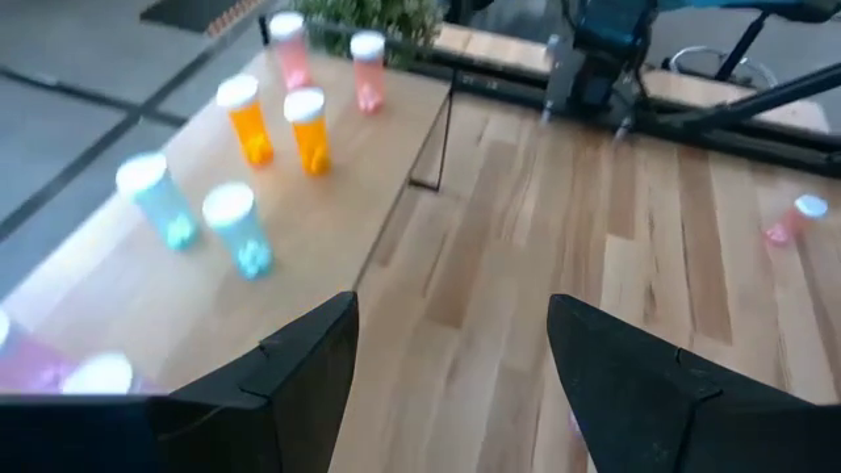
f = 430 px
If you spun the picture half a turn, which of the white cap located at <229, 201> or the orange bottle located at <238, 100> would sit higher in the frame?
Options: the white cap | the orange bottle
=> the white cap
If grasping right here misses the white cap located at <229, 201>, should the retry be further to the left or right in the camera view?
Options: left | right
=> left
